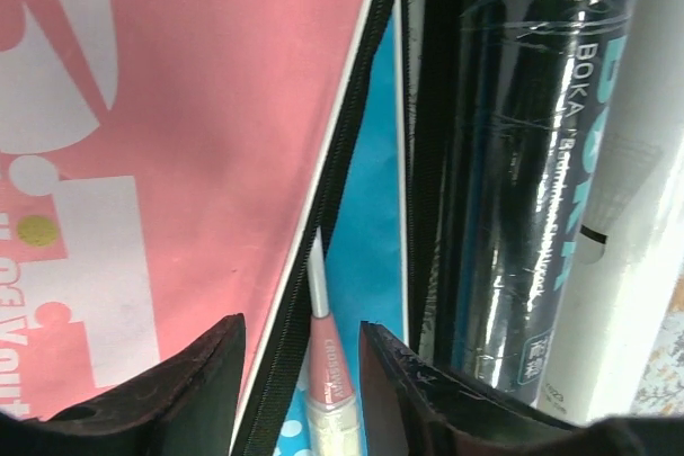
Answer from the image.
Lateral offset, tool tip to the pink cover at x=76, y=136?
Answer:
2.6 in left.
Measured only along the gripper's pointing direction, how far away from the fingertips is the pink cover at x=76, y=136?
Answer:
1.6 in.
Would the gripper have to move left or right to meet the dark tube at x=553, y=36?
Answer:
Right.
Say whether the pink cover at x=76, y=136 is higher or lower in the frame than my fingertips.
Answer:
Higher.
